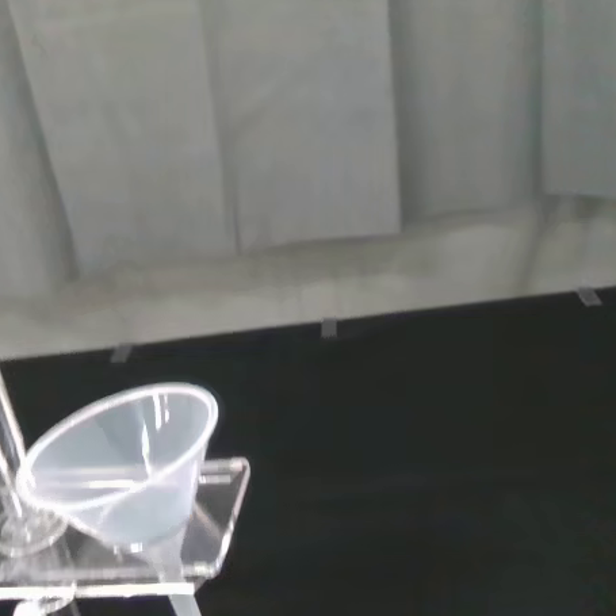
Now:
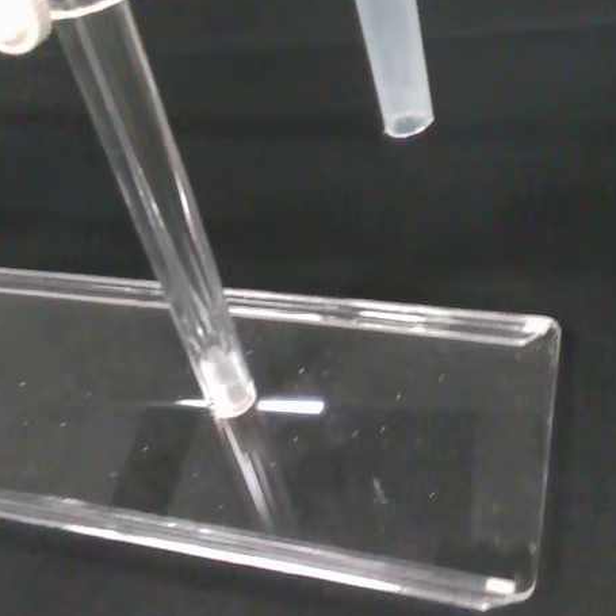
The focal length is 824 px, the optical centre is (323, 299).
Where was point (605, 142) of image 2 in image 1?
[338, 578]
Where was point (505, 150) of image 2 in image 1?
[283, 587]
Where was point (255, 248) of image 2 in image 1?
out of view
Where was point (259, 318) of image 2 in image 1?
out of view
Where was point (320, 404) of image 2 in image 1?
out of view
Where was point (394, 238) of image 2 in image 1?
out of view
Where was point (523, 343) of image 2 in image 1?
out of view
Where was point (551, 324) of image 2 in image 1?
out of view
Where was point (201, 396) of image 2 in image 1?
out of view
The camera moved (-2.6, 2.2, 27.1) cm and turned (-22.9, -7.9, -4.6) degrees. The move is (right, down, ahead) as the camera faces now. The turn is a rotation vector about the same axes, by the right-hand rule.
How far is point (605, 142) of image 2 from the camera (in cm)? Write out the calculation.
Same point in image 1: (338, 578)
Lens distortion: small
Without the rotation = (338, 578) rotated by (22.9, 7.9, 4.6) degrees = (442, 244)
Parallax in x = 442 - 605 = -163 px
Pixels from centre = 442 - 323 = 119 px
Depth = (focal length · move right - pixels from centre · move ahead) / parallax = (824 · (-2.6) - 119 · 27.1) / (-163) = (-2142.4 - 3224.9) / (-163) = -5367.3 / (-163) = 32.9 cm
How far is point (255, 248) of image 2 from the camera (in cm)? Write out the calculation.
Same point in image 1: out of view, so can't triangulate
Estimated depth ≈ 32.6 cm
